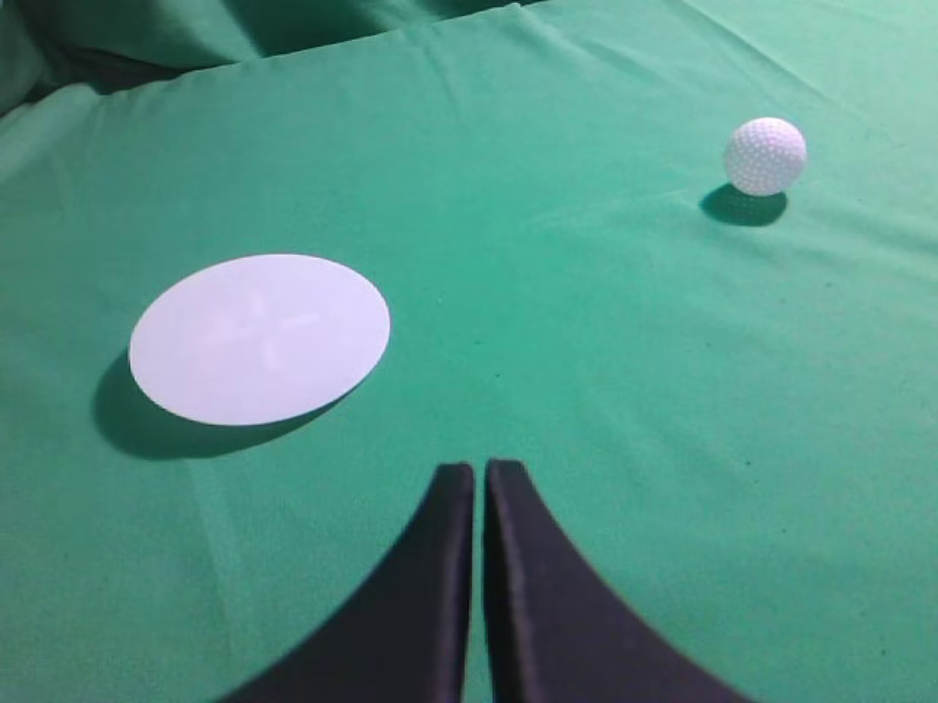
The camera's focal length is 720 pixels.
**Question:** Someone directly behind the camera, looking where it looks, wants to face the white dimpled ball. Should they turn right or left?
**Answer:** right

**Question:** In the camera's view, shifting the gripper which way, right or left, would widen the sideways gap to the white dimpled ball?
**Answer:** left

